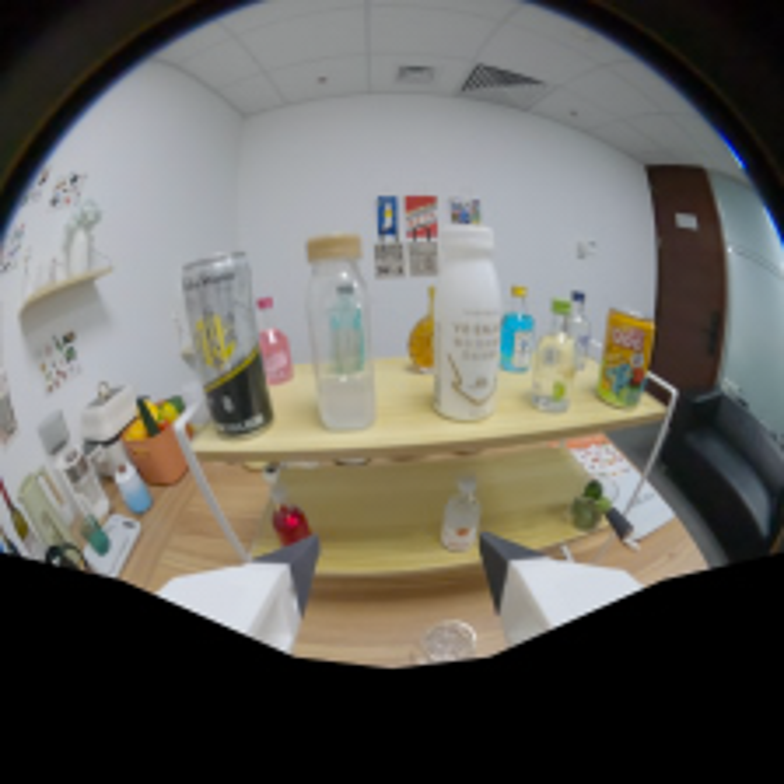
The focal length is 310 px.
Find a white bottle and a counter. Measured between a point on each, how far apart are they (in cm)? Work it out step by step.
White bottle: at (467, 323), depth ≈ 20.7 cm
Counter: at (194, 509), depth ≈ 55.5 cm
Offset in the image plane ≈ 59.5 cm
Depth offset = 55.5 − 20.7 = 34.8 cm
Distance = √(offset in the image plane² + depth offset²) = √(59.5² + 34.8²) = 68.9 cm
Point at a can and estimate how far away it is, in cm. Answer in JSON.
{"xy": [225, 344], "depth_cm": 19.4}
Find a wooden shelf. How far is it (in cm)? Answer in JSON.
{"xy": [393, 432], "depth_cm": 23.2}
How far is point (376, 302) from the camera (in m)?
1.968
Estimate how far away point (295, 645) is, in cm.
30.8
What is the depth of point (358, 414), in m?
0.232
